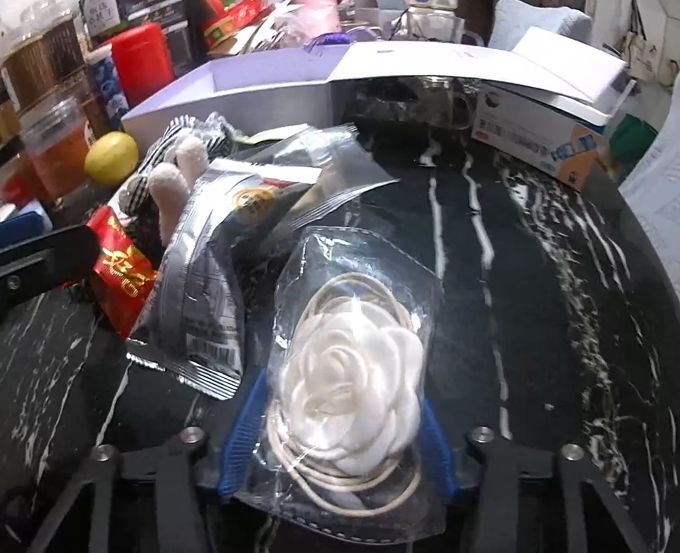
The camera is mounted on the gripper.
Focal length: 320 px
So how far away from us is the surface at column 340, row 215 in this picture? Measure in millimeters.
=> Approximately 197 mm.
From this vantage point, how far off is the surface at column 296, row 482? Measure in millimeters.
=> Its depth is about 87 mm.
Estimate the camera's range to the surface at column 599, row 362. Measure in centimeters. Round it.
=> The surface at column 599, row 362 sits about 12 cm away.
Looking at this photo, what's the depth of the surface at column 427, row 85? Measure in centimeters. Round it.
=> About 38 cm from the camera.
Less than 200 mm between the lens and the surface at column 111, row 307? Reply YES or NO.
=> YES
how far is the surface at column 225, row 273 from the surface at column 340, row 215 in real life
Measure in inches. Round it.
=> It's about 3 in.
